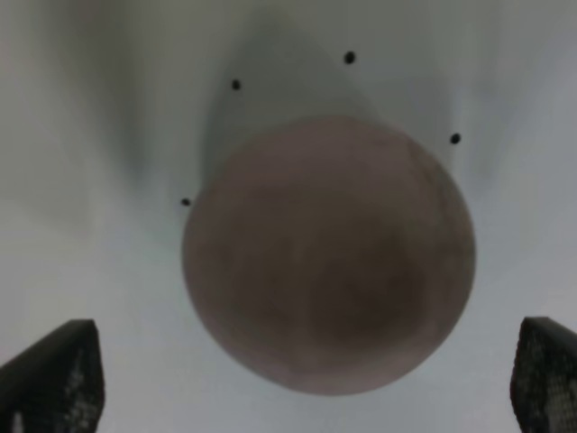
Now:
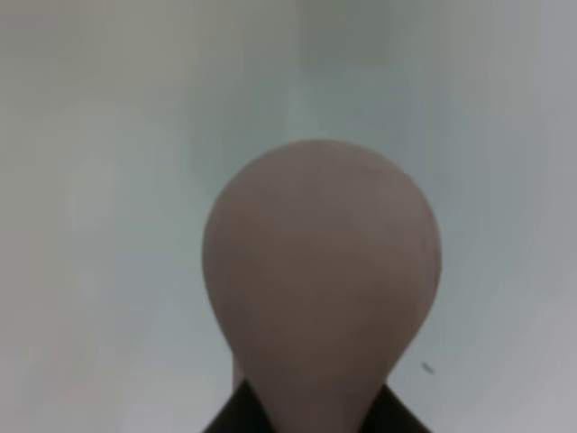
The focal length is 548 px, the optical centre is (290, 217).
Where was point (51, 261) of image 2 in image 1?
out of view
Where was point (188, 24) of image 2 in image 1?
out of view
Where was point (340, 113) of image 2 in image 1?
out of view
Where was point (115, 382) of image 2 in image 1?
out of view
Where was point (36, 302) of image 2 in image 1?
out of view
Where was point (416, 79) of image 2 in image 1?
out of view
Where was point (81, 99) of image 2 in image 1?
out of view
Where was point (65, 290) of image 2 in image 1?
out of view
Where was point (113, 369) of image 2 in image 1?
out of view
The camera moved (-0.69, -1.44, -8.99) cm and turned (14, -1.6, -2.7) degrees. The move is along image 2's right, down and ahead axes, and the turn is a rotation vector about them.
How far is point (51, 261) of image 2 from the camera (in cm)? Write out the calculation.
Same point in image 1: out of view, so can't triangulate
Depth ≈ 24.4 cm
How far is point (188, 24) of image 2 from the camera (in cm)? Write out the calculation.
Same point in image 1: out of view, so can't triangulate
Depth ≈ 23.0 cm
